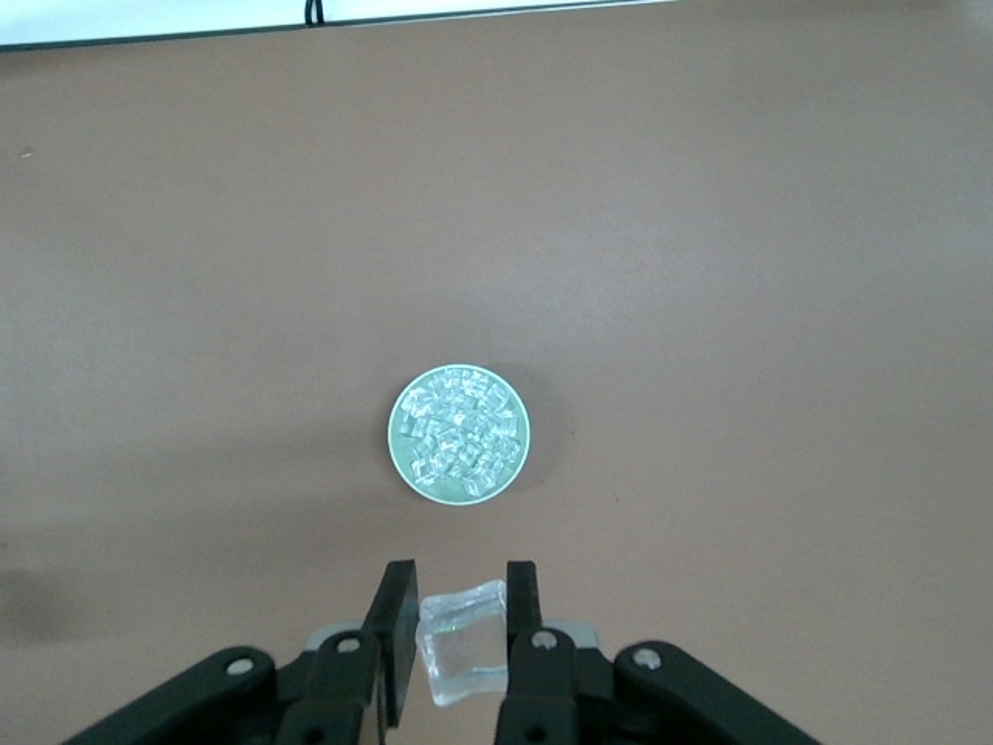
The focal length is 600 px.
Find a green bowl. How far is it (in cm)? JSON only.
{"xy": [450, 492], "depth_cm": 58.9}
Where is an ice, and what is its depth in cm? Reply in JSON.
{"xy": [463, 624], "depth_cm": 16.3}
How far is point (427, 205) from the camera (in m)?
0.61
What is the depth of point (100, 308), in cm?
60.5
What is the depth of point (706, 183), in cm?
61.6
